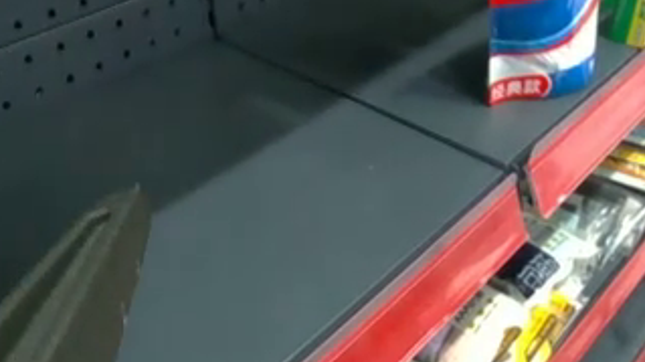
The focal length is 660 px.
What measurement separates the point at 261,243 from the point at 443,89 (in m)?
0.205

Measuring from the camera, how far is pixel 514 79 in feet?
1.556

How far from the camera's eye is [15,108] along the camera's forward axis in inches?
20.05

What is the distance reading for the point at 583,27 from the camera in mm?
471

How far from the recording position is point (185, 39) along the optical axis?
59.3cm

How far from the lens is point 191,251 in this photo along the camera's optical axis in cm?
38.5

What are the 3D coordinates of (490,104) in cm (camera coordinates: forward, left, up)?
(48.0, -12.3, 5.5)

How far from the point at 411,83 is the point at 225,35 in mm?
187

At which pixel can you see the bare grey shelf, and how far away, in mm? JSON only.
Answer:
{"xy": [257, 251], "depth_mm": 380}

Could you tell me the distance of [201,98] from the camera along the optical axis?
0.521 meters

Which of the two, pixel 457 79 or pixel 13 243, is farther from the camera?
pixel 457 79

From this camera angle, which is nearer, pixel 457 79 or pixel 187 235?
pixel 187 235

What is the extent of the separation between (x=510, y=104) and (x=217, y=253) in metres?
0.243

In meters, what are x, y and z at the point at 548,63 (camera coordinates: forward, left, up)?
(0.469, -0.161, 0.082)

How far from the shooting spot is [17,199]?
435mm

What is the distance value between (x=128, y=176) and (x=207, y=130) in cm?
6.9

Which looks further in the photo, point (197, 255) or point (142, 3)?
point (142, 3)

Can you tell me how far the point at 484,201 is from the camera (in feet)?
1.304
